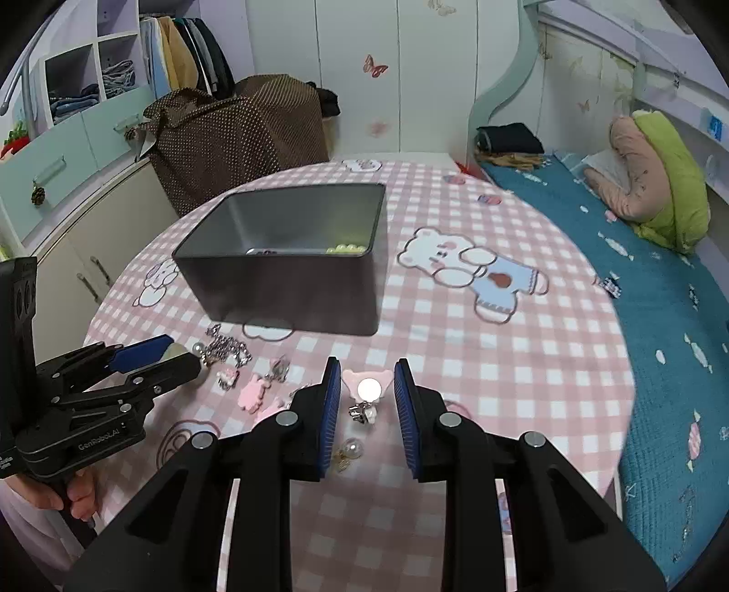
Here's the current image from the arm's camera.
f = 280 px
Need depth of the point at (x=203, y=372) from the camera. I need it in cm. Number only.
17.4
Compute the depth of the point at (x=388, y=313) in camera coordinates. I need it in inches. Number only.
7.9
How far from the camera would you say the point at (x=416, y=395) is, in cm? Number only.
8.8
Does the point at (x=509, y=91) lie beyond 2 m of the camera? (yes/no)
no
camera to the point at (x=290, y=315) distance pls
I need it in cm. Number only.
18.5
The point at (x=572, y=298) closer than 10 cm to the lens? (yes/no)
no
